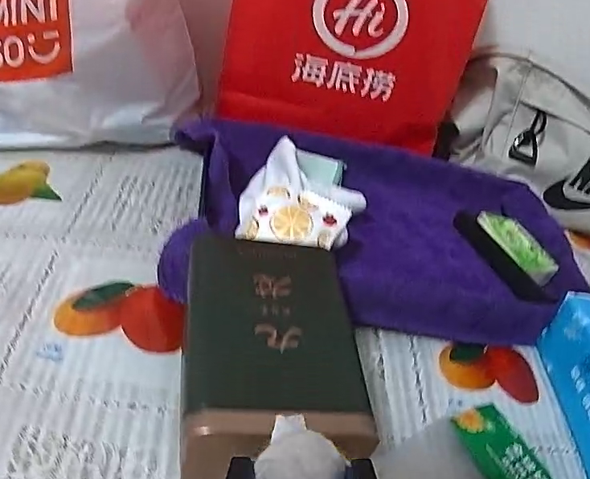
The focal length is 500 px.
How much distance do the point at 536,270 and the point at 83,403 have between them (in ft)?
1.211

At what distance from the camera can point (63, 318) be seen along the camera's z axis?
270mm

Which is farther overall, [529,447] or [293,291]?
[529,447]

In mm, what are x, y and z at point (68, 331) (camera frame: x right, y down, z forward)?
(-132, 49, 263)

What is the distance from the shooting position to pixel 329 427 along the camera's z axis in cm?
18.2

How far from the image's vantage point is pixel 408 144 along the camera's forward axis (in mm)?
500

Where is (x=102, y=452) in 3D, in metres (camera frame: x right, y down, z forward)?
(-0.094, 0.099, 0.209)

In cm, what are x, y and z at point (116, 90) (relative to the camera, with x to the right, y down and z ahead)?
(-14.7, -13.1, 38.5)

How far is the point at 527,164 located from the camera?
1.629 feet

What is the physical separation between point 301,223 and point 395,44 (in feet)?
0.718

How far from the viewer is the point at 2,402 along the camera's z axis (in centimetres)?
21.5

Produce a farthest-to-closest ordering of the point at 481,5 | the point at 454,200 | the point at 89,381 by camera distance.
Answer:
the point at 454,200
the point at 481,5
the point at 89,381

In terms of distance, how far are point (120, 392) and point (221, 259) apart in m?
0.088

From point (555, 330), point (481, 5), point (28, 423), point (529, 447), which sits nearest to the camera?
point (28, 423)

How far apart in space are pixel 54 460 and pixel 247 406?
0.106 meters

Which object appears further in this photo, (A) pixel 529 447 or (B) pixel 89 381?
(A) pixel 529 447

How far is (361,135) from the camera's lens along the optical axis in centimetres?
49.2

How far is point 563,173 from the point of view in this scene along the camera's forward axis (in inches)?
19.48

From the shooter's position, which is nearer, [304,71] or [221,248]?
[221,248]

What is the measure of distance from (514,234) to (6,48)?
0.465 metres

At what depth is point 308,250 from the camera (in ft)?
0.879

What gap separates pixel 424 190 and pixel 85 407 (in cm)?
37.7

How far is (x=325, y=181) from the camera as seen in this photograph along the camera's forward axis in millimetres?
440
